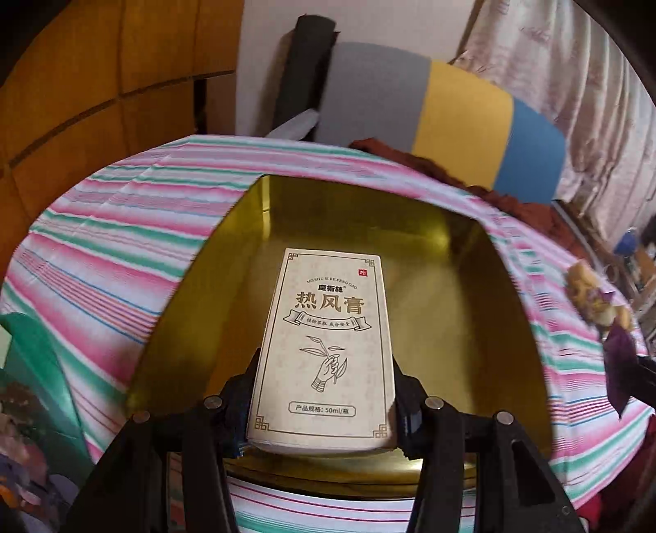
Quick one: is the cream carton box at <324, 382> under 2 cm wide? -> no
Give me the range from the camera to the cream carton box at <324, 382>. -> 85 mm
